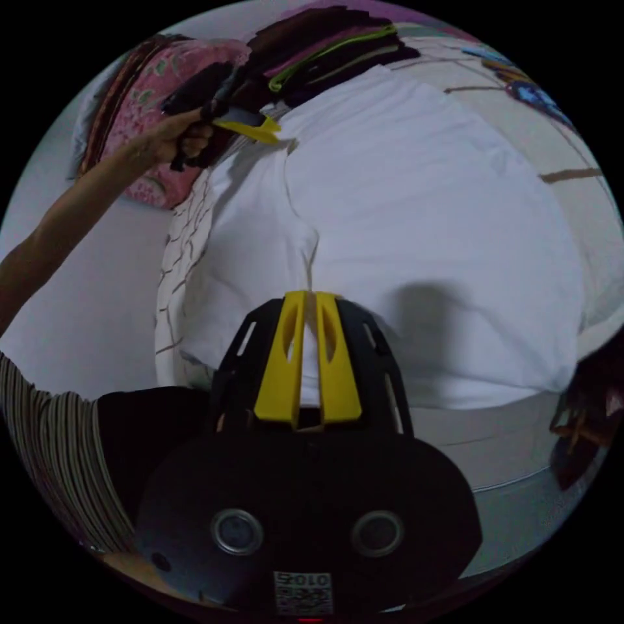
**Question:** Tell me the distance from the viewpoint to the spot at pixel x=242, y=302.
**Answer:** Roughly 30.4 cm.

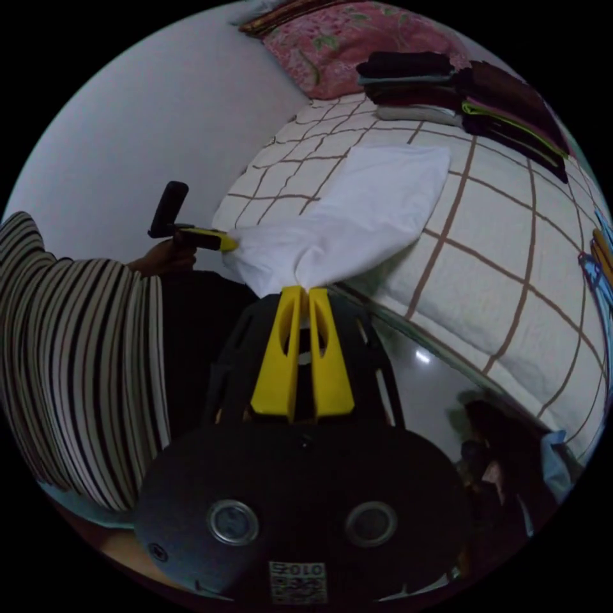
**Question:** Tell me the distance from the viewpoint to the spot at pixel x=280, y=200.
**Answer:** Roughly 74.4 cm.

